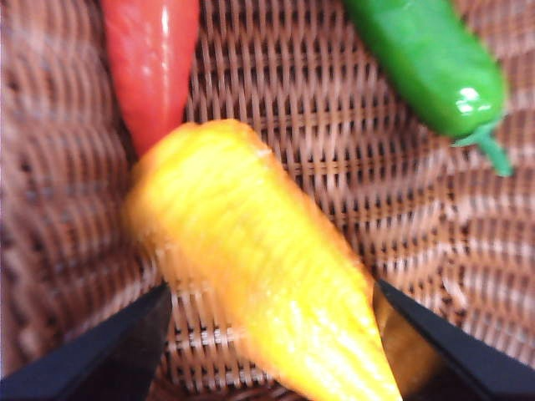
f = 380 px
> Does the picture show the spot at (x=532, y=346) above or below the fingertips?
Below
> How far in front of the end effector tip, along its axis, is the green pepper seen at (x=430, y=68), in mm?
46 millimetres
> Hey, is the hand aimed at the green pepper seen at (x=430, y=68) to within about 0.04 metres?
No
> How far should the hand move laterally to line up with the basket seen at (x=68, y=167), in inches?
2.4 inches left
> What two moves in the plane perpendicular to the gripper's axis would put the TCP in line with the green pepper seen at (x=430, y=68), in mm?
58 millimetres right / 68 millimetres up
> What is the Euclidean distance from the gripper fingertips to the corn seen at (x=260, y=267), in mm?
10 millimetres
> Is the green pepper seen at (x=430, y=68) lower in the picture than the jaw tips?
No
